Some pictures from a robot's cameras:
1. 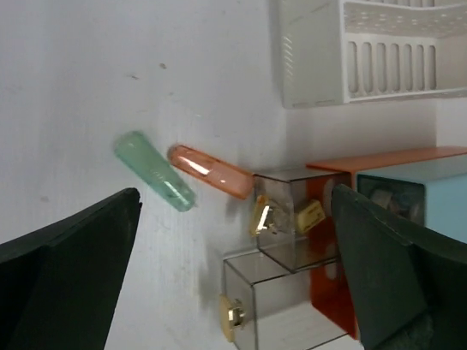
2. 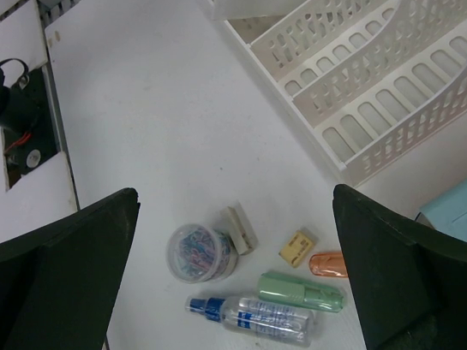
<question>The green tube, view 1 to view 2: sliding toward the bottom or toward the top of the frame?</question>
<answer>Toward the bottom</answer>
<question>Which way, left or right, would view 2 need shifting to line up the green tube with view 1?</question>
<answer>Left</answer>
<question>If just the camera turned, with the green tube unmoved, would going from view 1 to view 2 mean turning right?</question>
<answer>No</answer>
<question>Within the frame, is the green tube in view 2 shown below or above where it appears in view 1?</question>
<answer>Below</answer>
